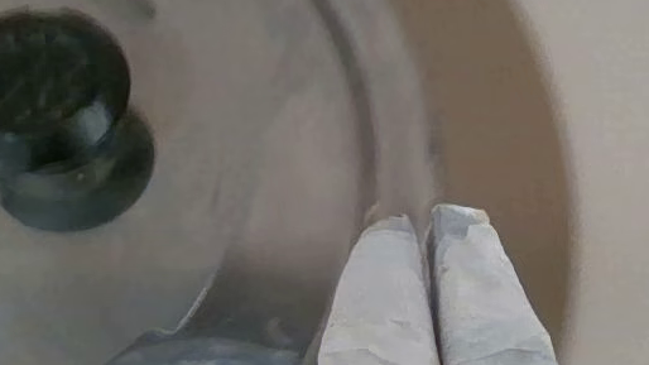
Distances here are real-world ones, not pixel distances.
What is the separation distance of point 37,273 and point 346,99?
3.59 inches

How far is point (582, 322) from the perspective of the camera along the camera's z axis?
195 millimetres

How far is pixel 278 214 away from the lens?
21.0cm

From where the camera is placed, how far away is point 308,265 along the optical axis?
20.3 centimetres

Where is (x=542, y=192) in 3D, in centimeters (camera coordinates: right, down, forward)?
(5.6, 0.3, 21.0)

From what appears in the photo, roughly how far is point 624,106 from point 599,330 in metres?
0.065

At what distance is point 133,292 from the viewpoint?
0.659 ft

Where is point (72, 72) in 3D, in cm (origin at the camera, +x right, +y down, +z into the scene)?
(-5.8, -2.5, 19.7)

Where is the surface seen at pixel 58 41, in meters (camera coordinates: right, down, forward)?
(-0.062, -0.033, 0.201)

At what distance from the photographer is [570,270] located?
0.200 metres

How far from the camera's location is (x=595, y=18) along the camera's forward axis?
236 mm

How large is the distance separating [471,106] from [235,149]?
0.208 ft

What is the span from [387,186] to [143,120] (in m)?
0.066

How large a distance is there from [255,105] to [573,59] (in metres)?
0.088

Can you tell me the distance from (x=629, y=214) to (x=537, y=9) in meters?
0.066

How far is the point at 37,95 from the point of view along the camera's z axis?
7.67 inches

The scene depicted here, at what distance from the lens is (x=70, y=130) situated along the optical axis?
0.633 ft

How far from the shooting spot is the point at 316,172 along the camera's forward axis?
215 mm
